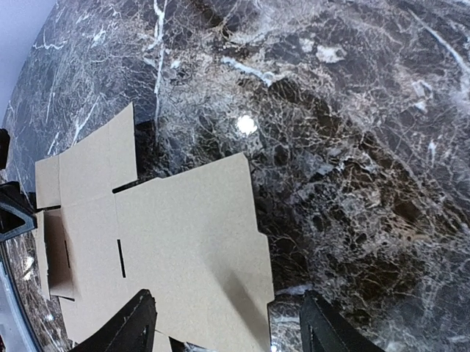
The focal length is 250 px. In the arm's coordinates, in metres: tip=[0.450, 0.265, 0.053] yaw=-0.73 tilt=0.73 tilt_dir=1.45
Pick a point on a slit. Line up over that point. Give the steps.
Slit: at (123, 269)
Going straight down, the gripper lands at: (258, 282)
Gap right in the image ~ -0.112 m
Gap up in the image ~ -0.009 m (measured parallel to the ground, though from here the point appears above the landing spot)
Image right, in the arm's axes = (cos(yaw), sin(yaw)) = (cos(-0.73), sin(-0.73)) = (0.745, -0.667)
Image up, in the arm's axes = (-sin(yaw), cos(yaw)) = (0.667, 0.745)
Move = gap right * image right + gap up * image up = -0.112 * (0.745, -0.667) + (-0.009) * (0.667, 0.745) = (-0.089, 0.068) m
Target = tip + move = (0.450, 0.265) + (-0.089, 0.068) = (0.361, 0.333) m
Distance to move = sqrt((-0.089)**2 + 0.068**2) = 0.112 m
Lined up already (within 0.02 m)? 0.112 >= 0.02, so no
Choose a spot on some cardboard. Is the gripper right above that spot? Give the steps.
Cardboard: at (178, 236)
Going straight down, the gripper lands at: (258, 282)
Gap right in the image ~ -0.053 m
Gap up in the image ~ 0.023 m
Image right, in the arm's axes = (cos(yaw), sin(yaw)) = (cos(-0.73), sin(-0.73)) = (0.745, -0.667)
Image up, in the arm's axes = (-sin(yaw), cos(yaw)) = (0.667, 0.745)
Move = gap right * image right + gap up * image up = -0.053 * (0.745, -0.667) + 0.023 * (0.667, 0.745) = (-0.024, 0.052) m
Target = tip + move = (0.450, 0.265) + (-0.024, 0.052) = (0.426, 0.317) m
Distance to move = sqrt((-0.024)**2 + 0.052**2) = 0.057 m
Lined up (within 0.02 m)? 0.057 >= 0.02, so no
